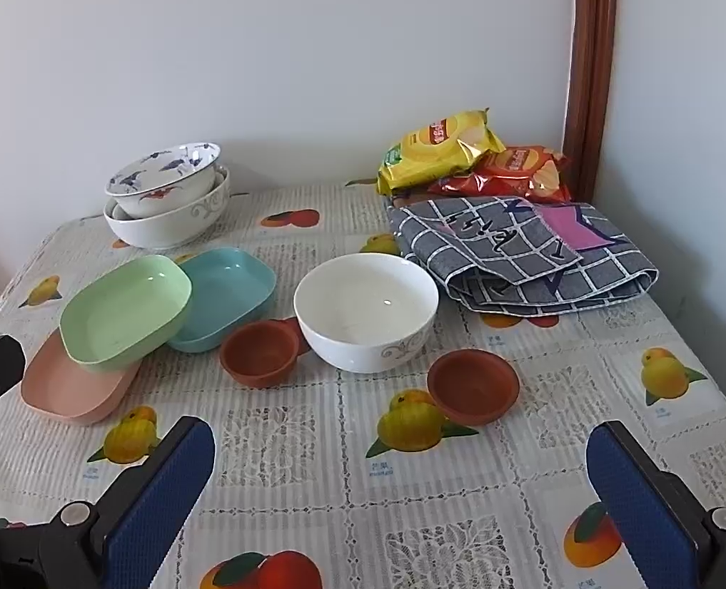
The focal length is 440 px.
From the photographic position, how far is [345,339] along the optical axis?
1.327ft

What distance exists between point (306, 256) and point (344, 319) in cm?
14.4

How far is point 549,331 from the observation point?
40.0cm

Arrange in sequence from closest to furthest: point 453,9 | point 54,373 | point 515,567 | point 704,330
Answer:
point 515,567 → point 54,373 → point 704,330 → point 453,9

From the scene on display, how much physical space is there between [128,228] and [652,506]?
588 millimetres

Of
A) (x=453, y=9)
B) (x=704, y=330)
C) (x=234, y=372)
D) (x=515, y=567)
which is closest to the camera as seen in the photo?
(x=515, y=567)

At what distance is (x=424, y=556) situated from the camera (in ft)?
0.813

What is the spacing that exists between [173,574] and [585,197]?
81.4 centimetres

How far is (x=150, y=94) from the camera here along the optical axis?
0.599 meters

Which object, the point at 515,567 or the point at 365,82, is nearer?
the point at 515,567

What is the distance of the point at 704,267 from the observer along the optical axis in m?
0.455

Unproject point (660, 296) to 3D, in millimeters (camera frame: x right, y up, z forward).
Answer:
(449, -3, 558)

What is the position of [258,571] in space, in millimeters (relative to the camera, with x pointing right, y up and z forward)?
(-73, -182, 245)

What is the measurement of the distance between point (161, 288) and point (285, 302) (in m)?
0.135

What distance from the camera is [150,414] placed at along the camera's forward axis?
0.352 metres

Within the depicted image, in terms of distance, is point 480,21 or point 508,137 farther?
point 508,137

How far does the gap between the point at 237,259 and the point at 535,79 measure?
1.847 ft

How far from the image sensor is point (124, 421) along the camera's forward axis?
13.70 inches

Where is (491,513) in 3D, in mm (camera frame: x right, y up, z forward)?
(86, -151, 267)

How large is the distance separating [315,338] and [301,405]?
6.3 centimetres

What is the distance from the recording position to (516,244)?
0.471 meters

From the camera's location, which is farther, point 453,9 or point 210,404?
point 453,9

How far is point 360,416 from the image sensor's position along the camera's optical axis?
0.345m
